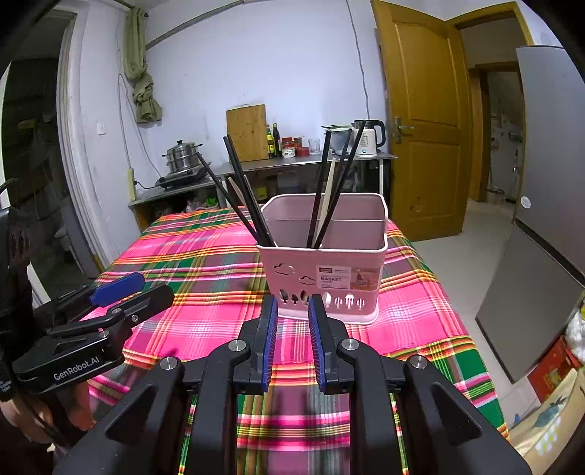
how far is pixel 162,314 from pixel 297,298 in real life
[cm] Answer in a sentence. Taking depth into account, pixel 297,298 and pixel 162,314 are 23.1cm apart.
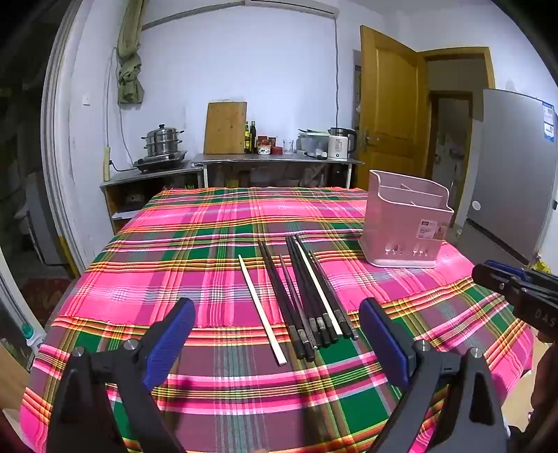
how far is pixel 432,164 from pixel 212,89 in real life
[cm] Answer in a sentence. Taking depth into account, pixel 212,89 and pixel 432,164 are 328.2cm apart.
